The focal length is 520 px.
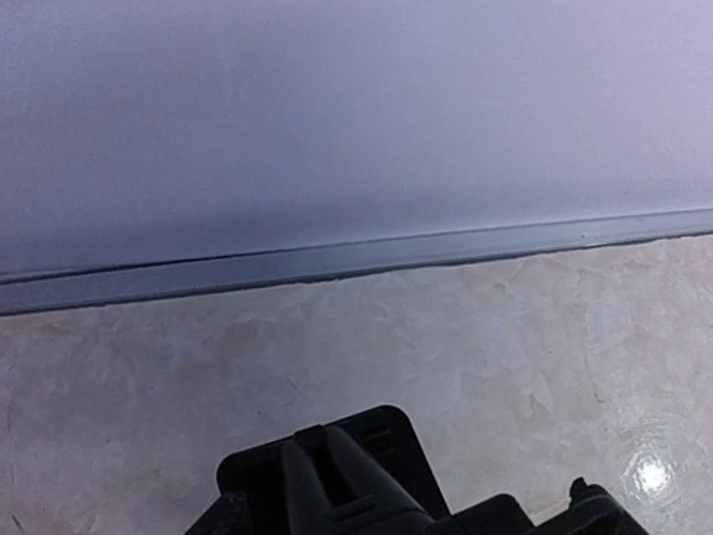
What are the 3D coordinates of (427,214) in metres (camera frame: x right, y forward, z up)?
(0.042, 0.304, 0.032)

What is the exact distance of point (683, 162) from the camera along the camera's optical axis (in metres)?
0.299

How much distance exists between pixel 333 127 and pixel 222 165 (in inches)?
2.31

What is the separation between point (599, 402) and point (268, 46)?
234 mm

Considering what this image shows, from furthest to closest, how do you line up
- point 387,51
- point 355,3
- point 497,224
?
point 497,224, point 387,51, point 355,3

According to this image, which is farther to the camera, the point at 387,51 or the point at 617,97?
the point at 617,97

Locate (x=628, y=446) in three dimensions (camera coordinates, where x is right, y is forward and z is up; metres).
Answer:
(0.137, 0.227, -0.093)

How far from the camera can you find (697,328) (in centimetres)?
26.8

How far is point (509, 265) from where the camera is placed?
28.8 cm

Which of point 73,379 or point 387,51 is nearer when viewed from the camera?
point 387,51

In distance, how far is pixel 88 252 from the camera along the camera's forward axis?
0.930ft

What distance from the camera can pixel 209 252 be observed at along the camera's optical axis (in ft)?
0.990

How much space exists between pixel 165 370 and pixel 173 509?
0.227 ft

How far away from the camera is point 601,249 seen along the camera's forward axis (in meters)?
0.298

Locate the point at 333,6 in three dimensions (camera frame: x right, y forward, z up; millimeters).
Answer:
(-11, 188, 103)

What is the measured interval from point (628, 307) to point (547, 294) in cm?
5.3

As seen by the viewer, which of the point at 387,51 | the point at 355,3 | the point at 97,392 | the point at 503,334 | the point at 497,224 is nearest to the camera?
the point at 355,3

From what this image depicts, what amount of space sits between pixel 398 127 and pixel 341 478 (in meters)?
0.181

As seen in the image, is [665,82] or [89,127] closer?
[89,127]

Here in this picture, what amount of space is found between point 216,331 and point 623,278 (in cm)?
23.7

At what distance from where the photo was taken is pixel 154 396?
0.235 m

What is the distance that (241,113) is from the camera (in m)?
0.225

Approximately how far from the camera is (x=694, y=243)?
30.5cm
